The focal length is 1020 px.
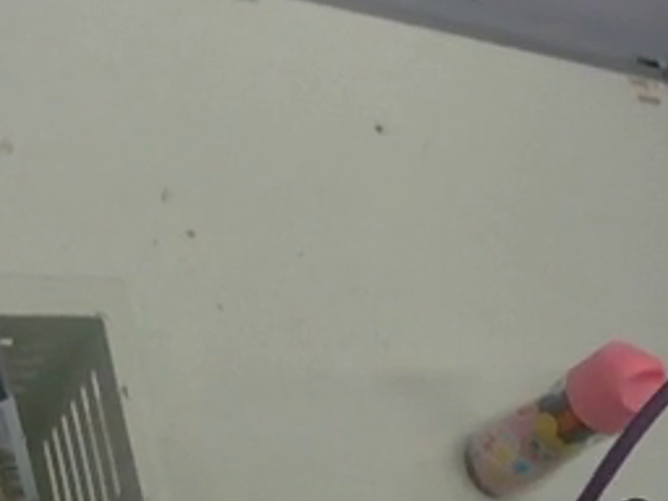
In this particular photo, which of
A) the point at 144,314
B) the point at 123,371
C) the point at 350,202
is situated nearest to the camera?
the point at 123,371

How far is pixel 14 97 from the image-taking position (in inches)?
22.80

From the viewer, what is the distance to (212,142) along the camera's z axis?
63.6cm

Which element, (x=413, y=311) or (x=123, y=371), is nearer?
(x=123, y=371)

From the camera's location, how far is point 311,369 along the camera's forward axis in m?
0.576

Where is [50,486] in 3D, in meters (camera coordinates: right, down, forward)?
(-0.118, 0.098, 0.416)

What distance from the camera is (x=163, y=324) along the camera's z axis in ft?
1.783

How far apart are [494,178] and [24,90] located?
0.338m

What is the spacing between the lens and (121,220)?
1.865ft

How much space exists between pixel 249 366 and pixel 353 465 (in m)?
0.079

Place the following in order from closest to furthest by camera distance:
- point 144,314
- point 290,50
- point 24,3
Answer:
point 144,314
point 24,3
point 290,50

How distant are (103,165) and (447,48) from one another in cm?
33.7

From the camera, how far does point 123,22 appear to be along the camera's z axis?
654 mm

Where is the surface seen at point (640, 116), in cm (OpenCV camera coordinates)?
(26.9, -11.6, 91.4)

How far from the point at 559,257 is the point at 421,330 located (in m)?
0.163

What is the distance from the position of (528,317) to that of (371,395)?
0.158 metres

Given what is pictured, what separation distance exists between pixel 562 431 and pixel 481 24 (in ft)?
1.482

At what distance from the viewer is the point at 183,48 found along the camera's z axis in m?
0.668

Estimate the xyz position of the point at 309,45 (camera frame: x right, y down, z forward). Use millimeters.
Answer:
(-17, -140, 734)

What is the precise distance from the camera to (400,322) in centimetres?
63.1

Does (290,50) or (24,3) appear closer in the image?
(24,3)

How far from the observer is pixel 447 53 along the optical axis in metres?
0.813
